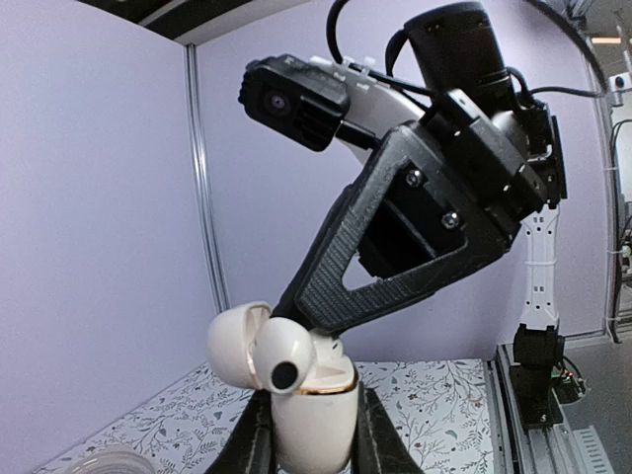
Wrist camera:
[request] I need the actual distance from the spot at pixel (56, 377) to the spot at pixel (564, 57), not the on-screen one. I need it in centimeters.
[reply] 123.0 cm
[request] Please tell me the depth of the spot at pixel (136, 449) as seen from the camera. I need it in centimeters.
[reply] 46.7 cm
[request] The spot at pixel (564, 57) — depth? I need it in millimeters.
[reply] 532 mm
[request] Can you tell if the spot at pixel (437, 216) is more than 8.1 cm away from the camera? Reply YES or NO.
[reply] YES
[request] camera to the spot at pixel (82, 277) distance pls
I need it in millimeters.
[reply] 559 mm
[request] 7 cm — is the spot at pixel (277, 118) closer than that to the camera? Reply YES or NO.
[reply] NO
